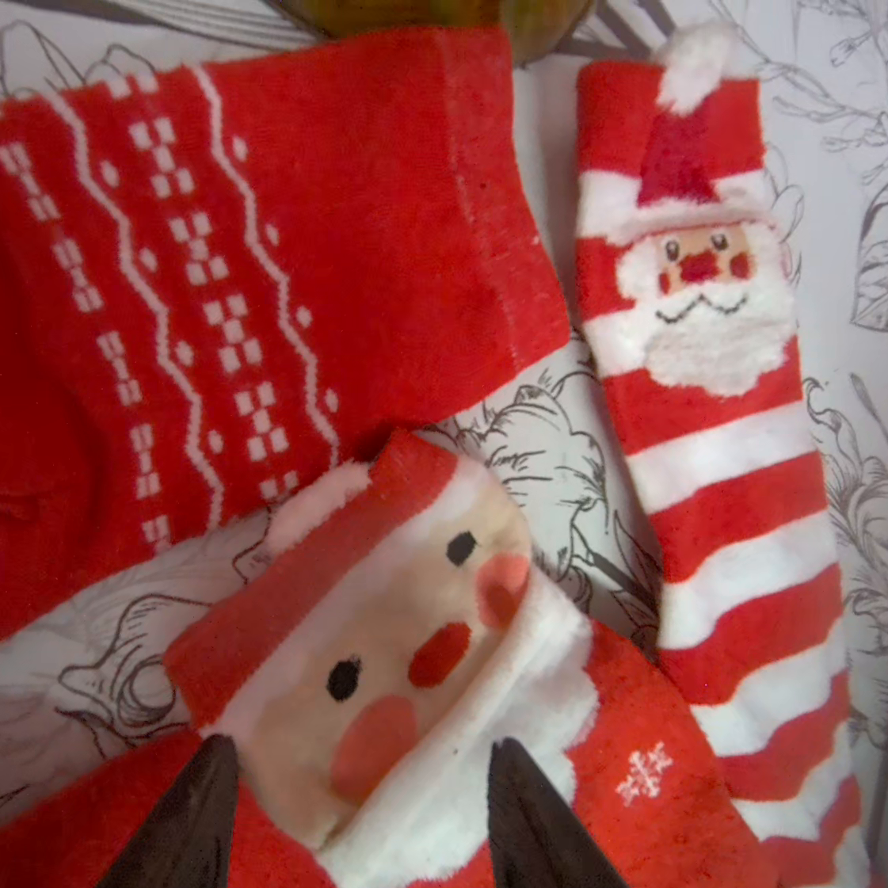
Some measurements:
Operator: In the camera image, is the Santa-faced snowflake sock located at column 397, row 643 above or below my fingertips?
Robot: In the camera image, the Santa-faced snowflake sock located at column 397, row 643 is above the fingertips.
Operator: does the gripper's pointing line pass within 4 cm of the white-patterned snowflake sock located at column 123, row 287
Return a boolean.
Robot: false
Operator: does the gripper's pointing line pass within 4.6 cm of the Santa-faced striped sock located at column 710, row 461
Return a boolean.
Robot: false
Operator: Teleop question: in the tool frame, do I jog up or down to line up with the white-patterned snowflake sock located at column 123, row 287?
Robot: The gripper should go up.
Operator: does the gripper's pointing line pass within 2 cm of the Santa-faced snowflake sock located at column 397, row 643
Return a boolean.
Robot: true
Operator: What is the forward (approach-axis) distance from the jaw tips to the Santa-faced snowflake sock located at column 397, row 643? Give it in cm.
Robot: 2.3 cm along the approach axis.
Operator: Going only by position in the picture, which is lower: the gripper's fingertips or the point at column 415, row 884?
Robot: In the picture, the point at column 415, row 884 appears lower than the gripper's fingertips.
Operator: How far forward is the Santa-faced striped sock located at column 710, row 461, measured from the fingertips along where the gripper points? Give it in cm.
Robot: Estimated 6.2 cm.
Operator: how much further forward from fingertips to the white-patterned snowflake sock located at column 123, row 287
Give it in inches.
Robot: About 1.6 in along the axis.
